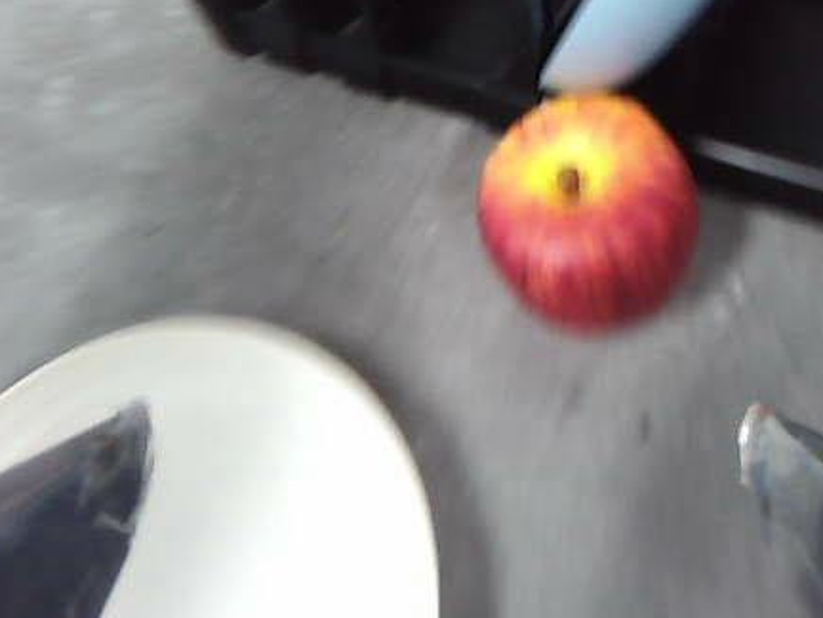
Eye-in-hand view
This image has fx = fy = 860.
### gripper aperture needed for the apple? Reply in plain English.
Roughly 6.4cm.

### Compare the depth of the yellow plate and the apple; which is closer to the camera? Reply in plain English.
The apple, by the look of it.

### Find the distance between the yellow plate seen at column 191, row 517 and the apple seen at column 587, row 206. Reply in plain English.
I'd say 17.3cm.

